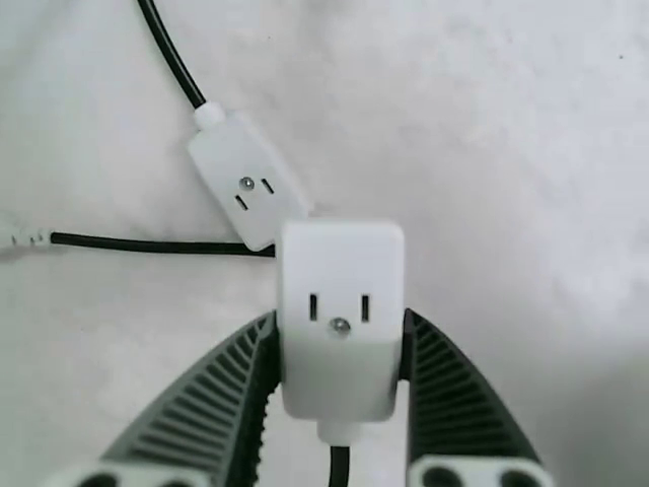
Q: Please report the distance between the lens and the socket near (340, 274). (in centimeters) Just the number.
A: 11.0
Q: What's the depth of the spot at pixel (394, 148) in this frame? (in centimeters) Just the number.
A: 16.5
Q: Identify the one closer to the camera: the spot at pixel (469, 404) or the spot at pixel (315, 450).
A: spot at pixel (469, 404)
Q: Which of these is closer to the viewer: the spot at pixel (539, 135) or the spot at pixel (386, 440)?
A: spot at pixel (539, 135)
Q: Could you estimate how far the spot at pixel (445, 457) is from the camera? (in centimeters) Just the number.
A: 7.9
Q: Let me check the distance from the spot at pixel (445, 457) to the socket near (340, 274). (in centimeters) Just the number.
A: 4.6
